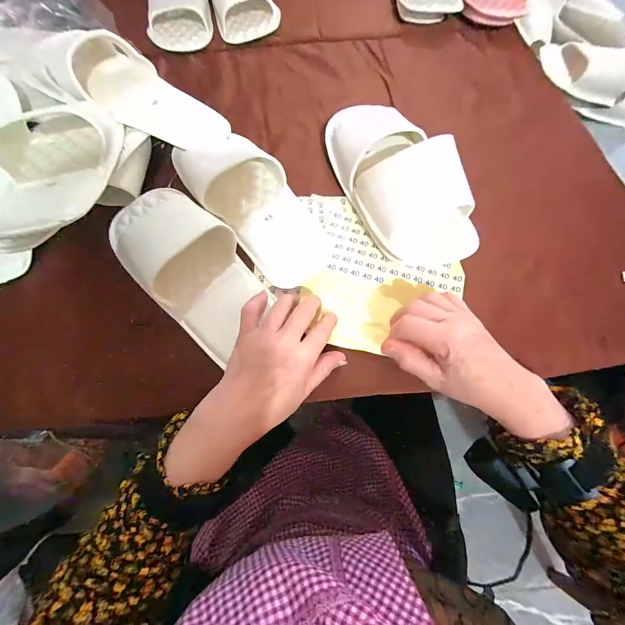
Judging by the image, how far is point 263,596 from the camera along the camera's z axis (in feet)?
0.70

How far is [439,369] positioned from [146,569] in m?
0.28

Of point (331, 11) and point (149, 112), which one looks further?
point (331, 11)

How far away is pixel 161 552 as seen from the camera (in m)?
0.23

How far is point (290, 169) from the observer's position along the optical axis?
40.1 cm

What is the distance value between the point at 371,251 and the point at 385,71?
13.76 inches

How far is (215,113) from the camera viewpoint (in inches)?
16.54

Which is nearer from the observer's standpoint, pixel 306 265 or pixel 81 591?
pixel 81 591

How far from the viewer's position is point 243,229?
0.36 meters

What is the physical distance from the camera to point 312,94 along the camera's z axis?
0.47 m

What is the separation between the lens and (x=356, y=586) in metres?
0.23

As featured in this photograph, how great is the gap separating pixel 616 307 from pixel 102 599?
21.37 inches

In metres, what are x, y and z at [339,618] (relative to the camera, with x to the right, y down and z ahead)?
(0.017, 0.193, 0.189)

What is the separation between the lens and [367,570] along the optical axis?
0.782ft

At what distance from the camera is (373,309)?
327 millimetres

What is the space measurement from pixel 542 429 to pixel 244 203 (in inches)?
14.99

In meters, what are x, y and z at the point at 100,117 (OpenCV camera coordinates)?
(-0.256, -0.235, 0.359)

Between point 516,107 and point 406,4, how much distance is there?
288mm

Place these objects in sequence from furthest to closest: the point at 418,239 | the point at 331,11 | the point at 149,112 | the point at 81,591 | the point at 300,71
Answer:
1. the point at 331,11
2. the point at 300,71
3. the point at 149,112
4. the point at 418,239
5. the point at 81,591

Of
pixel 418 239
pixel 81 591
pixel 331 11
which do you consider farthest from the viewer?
pixel 331 11

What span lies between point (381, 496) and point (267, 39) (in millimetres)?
763

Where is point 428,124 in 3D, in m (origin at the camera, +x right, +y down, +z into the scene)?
(0.170, -0.275, 0.436)

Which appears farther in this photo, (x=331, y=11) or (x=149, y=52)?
(x=331, y=11)
